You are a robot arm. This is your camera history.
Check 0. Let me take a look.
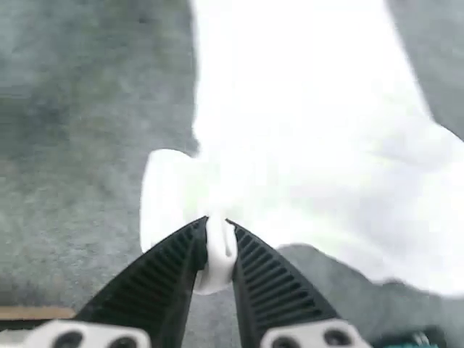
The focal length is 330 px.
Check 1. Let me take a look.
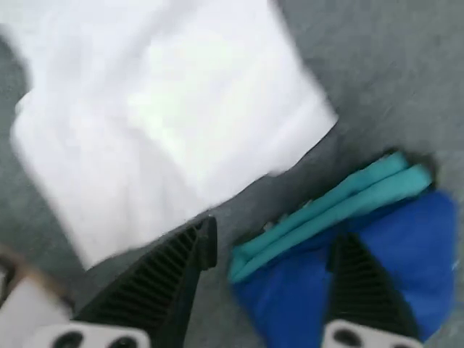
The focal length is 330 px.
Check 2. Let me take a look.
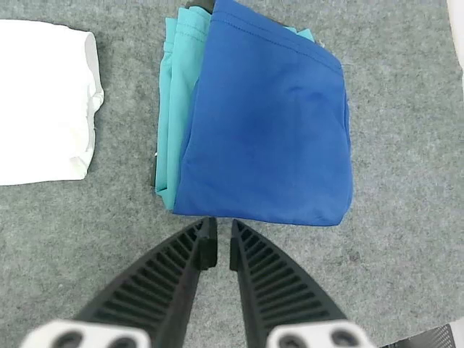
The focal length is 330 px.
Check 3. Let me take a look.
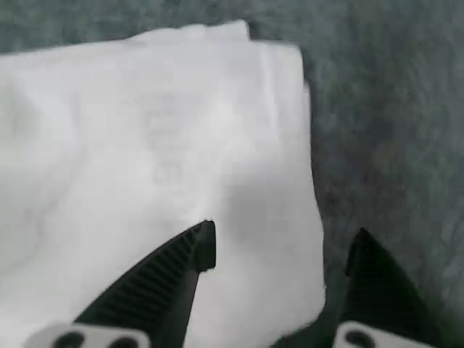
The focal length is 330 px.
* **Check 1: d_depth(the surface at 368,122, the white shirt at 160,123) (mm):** 45
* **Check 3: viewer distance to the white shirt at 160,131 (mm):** 158
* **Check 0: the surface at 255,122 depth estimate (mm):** 228
